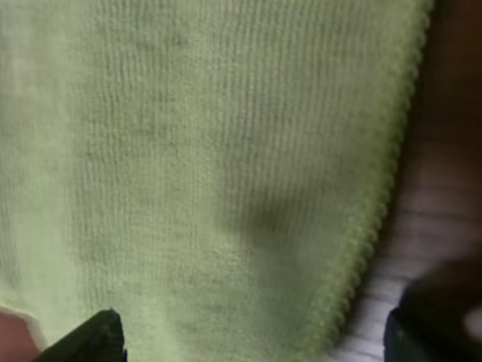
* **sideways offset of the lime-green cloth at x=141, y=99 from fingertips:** left: 31 millimetres
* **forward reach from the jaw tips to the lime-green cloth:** 49 millimetres
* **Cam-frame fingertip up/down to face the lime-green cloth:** up
